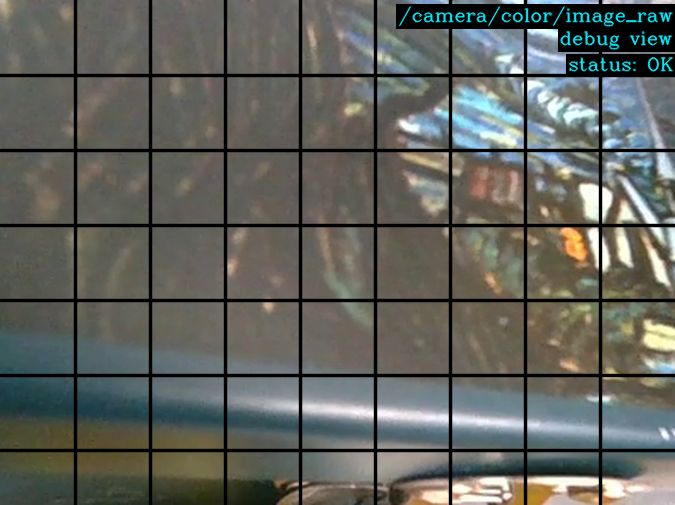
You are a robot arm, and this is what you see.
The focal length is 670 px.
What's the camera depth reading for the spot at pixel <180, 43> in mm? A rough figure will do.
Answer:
about 57 mm
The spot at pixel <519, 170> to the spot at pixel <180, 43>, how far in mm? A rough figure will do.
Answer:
about 36 mm
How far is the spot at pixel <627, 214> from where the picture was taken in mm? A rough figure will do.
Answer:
about 74 mm
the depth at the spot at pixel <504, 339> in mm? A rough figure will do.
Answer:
about 61 mm
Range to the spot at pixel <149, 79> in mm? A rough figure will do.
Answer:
about 55 mm
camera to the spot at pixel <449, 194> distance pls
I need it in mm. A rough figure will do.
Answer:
about 65 mm
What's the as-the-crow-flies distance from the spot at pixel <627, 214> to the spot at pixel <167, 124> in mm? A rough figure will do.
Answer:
about 50 mm
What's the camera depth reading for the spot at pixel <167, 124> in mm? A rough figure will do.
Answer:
about 54 mm
